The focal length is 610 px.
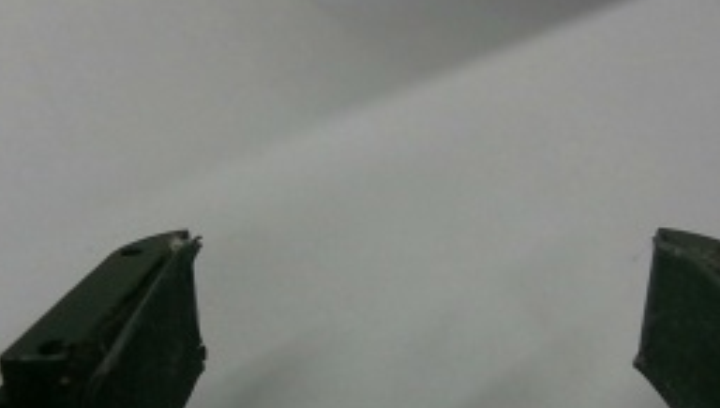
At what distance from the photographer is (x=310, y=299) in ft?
0.43

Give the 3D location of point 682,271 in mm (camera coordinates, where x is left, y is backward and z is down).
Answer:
(-44, -82, 9)

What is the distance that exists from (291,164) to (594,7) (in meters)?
0.12

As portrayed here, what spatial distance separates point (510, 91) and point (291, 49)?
65mm

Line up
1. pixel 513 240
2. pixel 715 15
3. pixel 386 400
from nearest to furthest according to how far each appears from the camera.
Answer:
1. pixel 386 400
2. pixel 513 240
3. pixel 715 15

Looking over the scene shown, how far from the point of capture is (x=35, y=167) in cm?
14.7

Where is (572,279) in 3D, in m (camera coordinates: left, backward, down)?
(-0.049, -0.138, 0.017)

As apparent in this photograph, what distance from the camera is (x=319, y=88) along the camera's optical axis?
17.2 centimetres

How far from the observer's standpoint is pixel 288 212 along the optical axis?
14.5 cm

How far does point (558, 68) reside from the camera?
0.18 m

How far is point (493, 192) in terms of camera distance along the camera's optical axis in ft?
0.50

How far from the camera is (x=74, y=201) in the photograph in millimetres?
142

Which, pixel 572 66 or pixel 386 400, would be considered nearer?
pixel 386 400

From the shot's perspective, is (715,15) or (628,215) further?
(715,15)

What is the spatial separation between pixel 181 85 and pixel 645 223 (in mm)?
127

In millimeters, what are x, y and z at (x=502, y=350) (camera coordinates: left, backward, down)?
(-30, -126, 31)

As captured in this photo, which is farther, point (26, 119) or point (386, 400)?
point (26, 119)

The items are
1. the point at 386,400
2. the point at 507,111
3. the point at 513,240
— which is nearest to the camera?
the point at 386,400

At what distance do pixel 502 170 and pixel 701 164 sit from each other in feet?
0.19

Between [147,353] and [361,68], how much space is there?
121 mm

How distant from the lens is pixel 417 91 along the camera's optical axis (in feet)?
0.57

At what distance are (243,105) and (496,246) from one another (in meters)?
0.08

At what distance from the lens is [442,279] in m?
0.14
